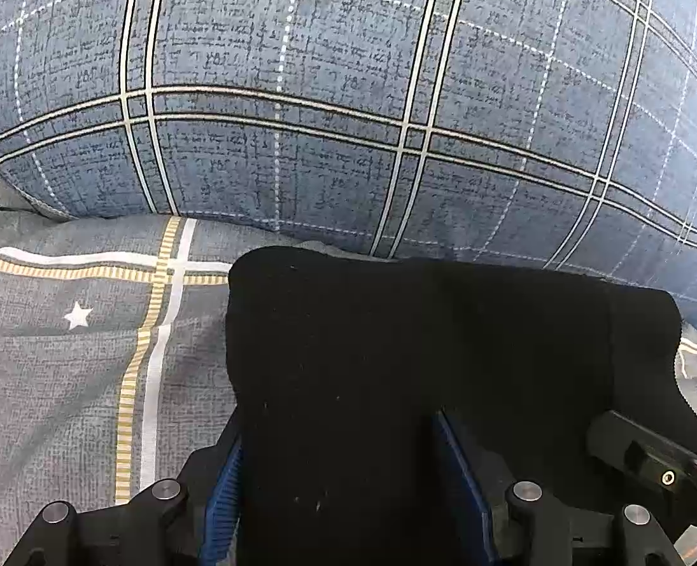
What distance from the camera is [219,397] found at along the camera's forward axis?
0.513 ft

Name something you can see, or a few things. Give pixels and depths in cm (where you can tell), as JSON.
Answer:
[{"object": "black pants", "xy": [414, 390]}, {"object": "big blue plaid pillow", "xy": [350, 66], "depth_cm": 18.8}, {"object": "grey patterned bedsheet", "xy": [0, 384]}]

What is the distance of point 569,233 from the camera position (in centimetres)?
28.1

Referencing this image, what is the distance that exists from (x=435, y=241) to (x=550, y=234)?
0.098m

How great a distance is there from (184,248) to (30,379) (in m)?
0.114

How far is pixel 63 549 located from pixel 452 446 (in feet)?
0.324

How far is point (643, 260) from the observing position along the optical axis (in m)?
0.311

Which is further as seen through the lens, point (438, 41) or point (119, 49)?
point (438, 41)

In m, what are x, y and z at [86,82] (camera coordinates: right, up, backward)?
(-0.140, 0.113, -0.158)

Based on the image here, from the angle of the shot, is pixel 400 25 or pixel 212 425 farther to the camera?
pixel 400 25

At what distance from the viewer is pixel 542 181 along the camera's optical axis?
245 mm

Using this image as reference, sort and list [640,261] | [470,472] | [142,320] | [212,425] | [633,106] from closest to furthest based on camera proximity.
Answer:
[470,472] < [212,425] < [142,320] < [633,106] < [640,261]

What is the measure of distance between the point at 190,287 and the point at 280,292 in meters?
0.097

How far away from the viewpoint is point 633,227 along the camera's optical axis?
0.923ft

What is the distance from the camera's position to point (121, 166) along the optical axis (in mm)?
198

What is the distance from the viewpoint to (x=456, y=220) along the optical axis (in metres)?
0.262

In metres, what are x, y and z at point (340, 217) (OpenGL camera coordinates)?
(-0.005, 0.042, -0.250)

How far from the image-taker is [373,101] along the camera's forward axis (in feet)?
0.657
